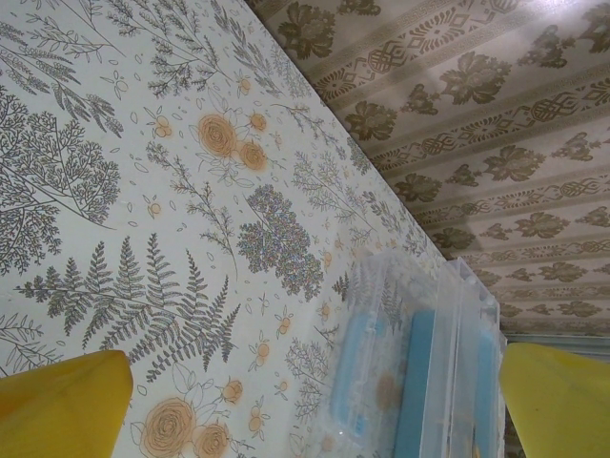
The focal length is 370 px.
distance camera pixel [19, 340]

It's 8.3 in away.

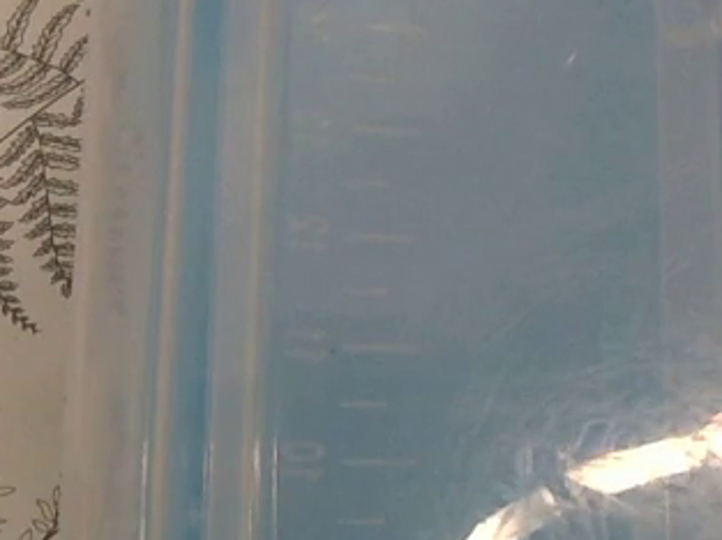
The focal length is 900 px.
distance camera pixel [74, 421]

It's 7.4 in away.

